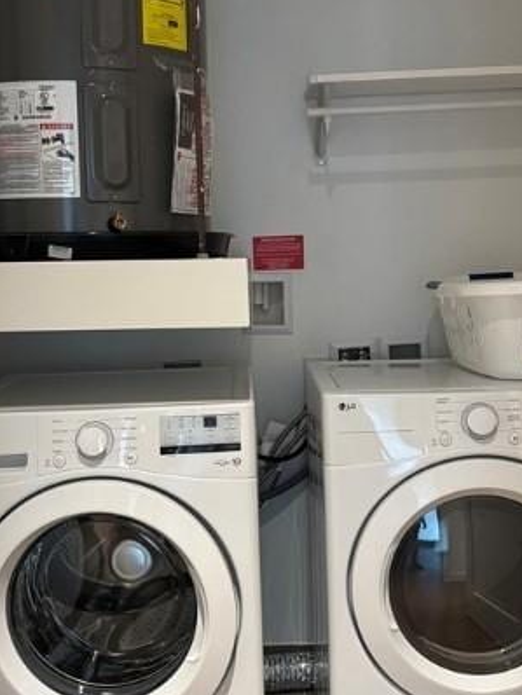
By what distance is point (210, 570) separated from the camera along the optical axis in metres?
1.77

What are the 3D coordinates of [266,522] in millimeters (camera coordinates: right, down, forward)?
(13, 467, 2567)

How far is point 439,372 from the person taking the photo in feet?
7.10

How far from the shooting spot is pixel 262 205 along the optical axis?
253 centimetres

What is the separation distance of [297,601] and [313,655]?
0.50 feet

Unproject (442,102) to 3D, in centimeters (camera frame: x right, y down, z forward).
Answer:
(47, -63, 250)

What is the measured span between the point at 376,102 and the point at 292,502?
41.9 inches

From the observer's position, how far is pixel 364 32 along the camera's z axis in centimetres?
251

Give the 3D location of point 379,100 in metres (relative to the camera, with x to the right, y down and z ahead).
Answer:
(0.31, -0.64, 2.50)

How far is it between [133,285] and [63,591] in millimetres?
632

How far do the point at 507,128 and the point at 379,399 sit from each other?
1.02 metres

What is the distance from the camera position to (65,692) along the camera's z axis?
1.81m

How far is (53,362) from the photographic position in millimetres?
2519

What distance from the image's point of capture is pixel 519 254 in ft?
8.41

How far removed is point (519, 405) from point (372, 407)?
0.93ft

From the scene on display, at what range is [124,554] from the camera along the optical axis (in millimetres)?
1854

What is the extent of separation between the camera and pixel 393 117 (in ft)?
8.24

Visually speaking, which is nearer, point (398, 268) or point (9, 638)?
point (9, 638)

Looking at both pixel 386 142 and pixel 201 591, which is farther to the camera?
pixel 386 142

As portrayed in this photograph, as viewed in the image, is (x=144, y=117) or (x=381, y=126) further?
(x=381, y=126)

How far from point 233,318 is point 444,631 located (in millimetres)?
795
